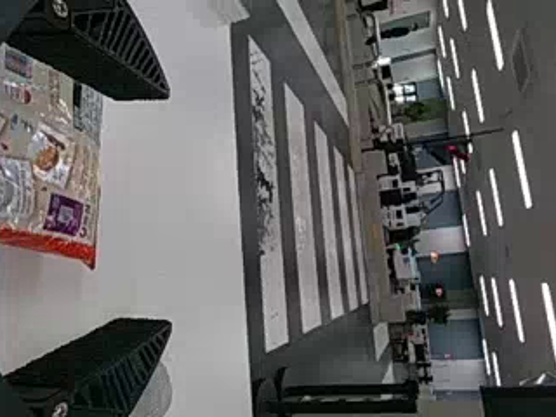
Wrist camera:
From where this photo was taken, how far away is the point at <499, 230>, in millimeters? 7961 millimeters.
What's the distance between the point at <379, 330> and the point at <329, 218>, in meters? 3.551 meters.
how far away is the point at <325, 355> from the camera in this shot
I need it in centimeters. 355.2 centimeters.
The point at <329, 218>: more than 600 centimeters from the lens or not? No.
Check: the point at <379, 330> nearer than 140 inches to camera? No.
